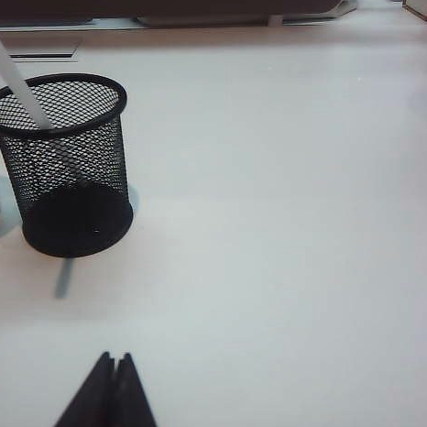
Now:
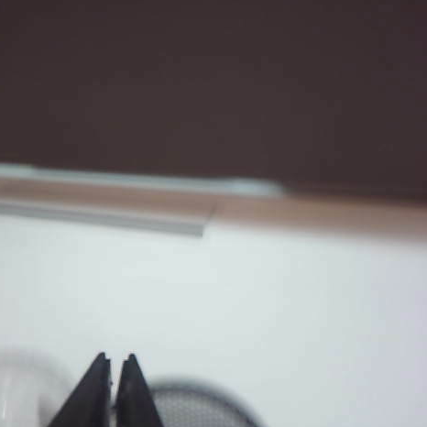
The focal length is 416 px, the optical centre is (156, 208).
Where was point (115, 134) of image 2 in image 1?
out of view
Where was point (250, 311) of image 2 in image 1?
hidden
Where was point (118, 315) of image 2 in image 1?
hidden
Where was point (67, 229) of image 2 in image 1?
out of view
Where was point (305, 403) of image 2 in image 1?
[152, 136]
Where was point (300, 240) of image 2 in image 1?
[151, 55]
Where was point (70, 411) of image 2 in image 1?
on the gripper
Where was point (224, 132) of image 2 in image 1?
out of view
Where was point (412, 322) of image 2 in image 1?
[227, 90]
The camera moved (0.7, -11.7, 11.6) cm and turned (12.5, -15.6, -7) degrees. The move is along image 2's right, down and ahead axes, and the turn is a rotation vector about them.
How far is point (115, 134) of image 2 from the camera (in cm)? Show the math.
In image 1: out of view, so can't triangulate
Depth ≈ 67.7 cm
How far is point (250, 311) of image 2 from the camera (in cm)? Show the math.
In image 1: hidden, so can't triangulate
Depth ≈ 40.3 cm
